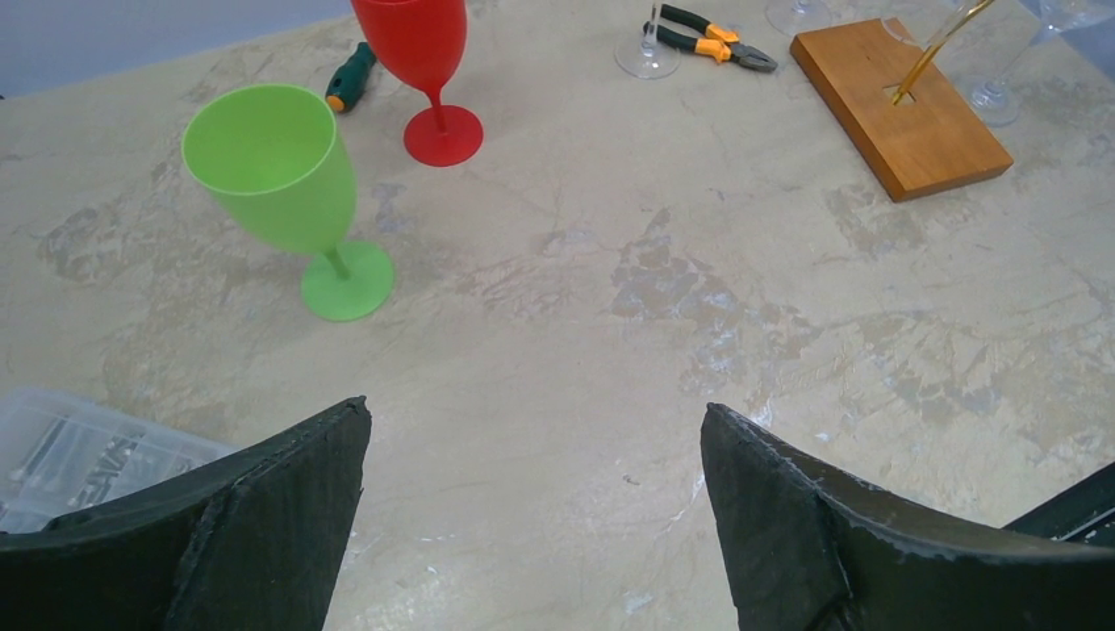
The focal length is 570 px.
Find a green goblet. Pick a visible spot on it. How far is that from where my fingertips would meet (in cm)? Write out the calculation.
Where the fingertips would meet: pixel (535, 413), depth ≈ 14.8 cm
Green goblet: pixel (264, 154), depth ≈ 36.2 cm
Ahead = object depth − fingertip depth = 36.2 − 14.8 = 21.4 cm
Right of the fingertips ≈ -18.7 cm
Down from the fingertips ≈ -13.1 cm
Straight-line distance = √(ahead² + right² + down²) = √(21.4² + (-18.7)² + (-13.1)²) = 31.3 cm
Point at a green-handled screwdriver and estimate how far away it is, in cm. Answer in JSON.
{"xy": [350, 78], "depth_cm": 53.0}
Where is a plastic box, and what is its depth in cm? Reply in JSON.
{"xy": [87, 454], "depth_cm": 36.8}
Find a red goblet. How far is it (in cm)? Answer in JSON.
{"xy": [416, 29], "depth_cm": 38.9}
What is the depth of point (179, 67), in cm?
56.0
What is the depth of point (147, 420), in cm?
40.7
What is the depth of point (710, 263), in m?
0.48
